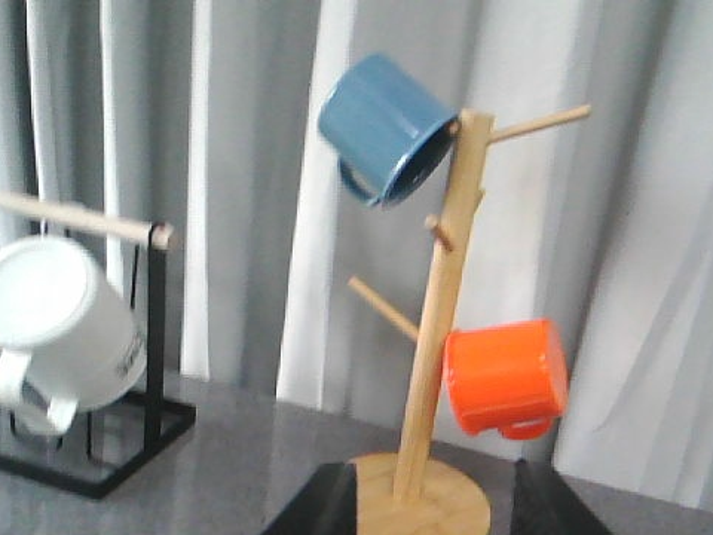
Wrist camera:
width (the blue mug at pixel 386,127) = 8.0 cm
